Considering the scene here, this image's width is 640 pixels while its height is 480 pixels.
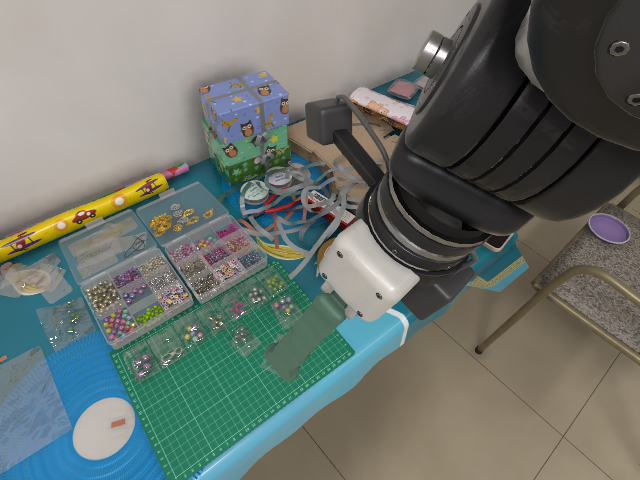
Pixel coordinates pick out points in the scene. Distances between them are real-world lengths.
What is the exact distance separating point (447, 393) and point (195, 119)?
1.14m

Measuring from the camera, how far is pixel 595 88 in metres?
0.09

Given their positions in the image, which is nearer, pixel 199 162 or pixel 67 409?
pixel 67 409

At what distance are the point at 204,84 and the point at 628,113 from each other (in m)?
0.78

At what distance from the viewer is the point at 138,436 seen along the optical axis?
53.3 cm

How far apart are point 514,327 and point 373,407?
62.4 centimetres

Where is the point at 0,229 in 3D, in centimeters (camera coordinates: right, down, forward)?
(-55.5, -1.8, 69.7)

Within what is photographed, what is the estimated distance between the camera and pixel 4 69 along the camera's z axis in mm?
557

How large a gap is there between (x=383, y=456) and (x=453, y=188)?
123.2 cm

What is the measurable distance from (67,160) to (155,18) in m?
0.28

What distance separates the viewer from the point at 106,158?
736mm

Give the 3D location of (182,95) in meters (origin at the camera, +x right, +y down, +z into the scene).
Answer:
(-0.257, -0.270, 0.751)

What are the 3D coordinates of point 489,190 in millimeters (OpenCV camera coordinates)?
(70, -20, 165)

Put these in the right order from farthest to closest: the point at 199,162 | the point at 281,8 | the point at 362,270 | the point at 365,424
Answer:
the point at 365,424 > the point at 199,162 > the point at 281,8 > the point at 362,270

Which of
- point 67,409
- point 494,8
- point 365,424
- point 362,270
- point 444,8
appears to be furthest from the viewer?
point 365,424

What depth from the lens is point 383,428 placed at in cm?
125.5

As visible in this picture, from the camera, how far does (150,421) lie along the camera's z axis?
21.35 inches

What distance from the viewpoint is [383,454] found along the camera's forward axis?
1209mm

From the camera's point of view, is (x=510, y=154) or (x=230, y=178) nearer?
(x=510, y=154)

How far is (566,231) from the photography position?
1800 millimetres

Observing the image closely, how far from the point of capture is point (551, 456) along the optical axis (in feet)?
4.02

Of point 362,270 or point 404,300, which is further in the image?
point 404,300

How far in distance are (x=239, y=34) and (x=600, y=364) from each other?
61.28 inches
